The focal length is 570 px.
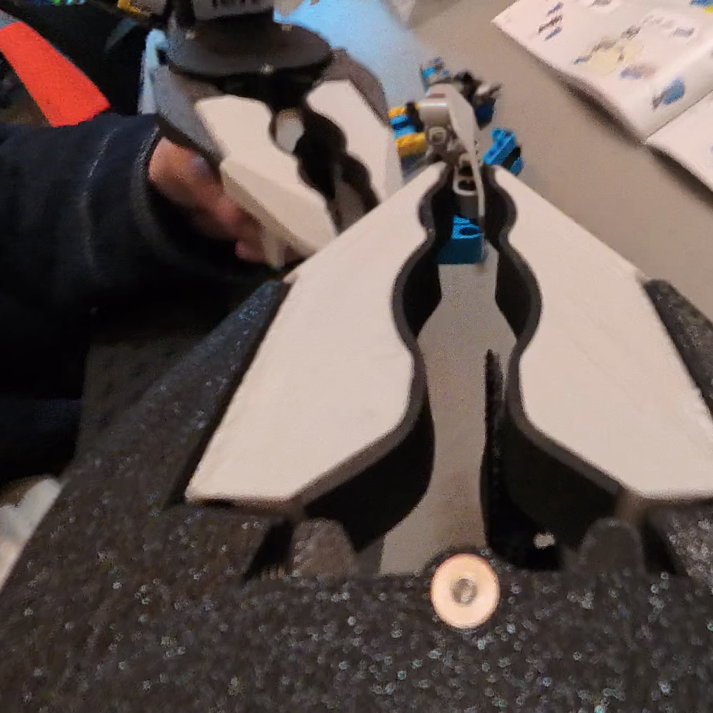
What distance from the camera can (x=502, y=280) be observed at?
0.103 meters

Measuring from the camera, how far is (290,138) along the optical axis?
0.258 m

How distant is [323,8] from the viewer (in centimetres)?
52.2

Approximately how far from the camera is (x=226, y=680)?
0.056 metres

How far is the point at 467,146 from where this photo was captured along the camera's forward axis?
0.126m

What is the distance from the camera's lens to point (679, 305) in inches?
3.21

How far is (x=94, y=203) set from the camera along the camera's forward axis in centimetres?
37.0

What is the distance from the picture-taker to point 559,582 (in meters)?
0.055

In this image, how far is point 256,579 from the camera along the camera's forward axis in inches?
2.63
